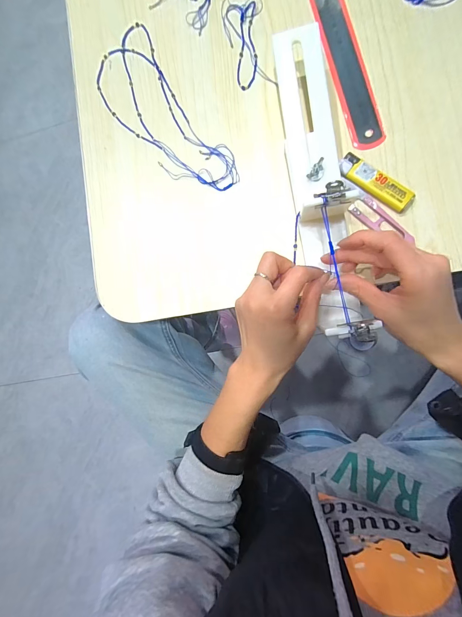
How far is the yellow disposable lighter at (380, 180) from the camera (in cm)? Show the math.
Edges: (340, 160), (409, 206)
Actual size ≈ 8.6 cm
Size in pixels = sqrt((409 - 340)^2 + (206 - 160)^2) = 83 px
Focal length ≈ 300 px
Distance from the camera = focal length * actual size / size in pixels = 300 * 8.6 / 83 = 31.1 cm
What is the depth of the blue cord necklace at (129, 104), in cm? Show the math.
Edges: (123, 33), (229, 188)
Actual size ≈ 22.5 cm
Size in pixels = sqrt((229 - 123)^2 + (188 - 33)^2) = 188 px
Distance from the camera = focal length * actual size / size in pixels = 300 * 22.5 / 188 = 35.9 cm
